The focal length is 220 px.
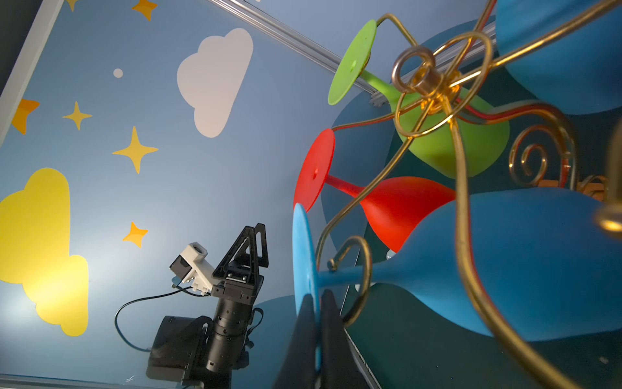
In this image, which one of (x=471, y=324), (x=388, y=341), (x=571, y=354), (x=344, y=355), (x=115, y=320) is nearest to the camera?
(x=344, y=355)

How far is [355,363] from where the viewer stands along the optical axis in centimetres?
6.1

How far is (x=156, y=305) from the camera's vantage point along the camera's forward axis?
1.988 feet

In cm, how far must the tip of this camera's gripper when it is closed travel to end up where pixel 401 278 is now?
4.7

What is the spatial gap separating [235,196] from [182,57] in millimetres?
389

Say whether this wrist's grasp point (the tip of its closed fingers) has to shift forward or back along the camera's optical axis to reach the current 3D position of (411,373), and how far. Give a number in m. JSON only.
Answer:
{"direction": "forward", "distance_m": 0.322}

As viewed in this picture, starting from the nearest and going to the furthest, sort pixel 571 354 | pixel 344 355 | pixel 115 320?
pixel 344 355 < pixel 571 354 < pixel 115 320

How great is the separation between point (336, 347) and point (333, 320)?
0.034 feet

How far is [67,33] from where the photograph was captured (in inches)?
20.85

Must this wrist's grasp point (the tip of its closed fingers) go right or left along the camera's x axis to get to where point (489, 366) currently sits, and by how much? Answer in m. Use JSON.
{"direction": "right", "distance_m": 0.255}

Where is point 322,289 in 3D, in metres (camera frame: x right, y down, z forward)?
(0.004, 0.047, 0.100)

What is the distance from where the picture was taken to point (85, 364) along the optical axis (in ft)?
1.848

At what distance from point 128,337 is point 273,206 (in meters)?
0.507

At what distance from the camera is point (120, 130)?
567 millimetres

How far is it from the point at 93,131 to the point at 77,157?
70mm

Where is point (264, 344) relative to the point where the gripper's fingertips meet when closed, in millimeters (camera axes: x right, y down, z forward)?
(-155, 448, 608)

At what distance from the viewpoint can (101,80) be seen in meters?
0.552

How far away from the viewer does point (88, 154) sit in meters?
0.549

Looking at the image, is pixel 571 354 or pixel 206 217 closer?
pixel 571 354

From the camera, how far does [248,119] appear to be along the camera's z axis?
0.661 metres

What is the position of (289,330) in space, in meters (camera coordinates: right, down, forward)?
(-0.078, 0.474, 0.725)

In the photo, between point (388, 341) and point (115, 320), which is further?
point (115, 320)

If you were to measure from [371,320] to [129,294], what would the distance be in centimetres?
64.7

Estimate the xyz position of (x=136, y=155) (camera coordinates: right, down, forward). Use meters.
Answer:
(-0.472, -0.059, 0.579)

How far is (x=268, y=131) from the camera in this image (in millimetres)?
681

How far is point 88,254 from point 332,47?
2.780 ft

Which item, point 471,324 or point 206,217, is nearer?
point 471,324
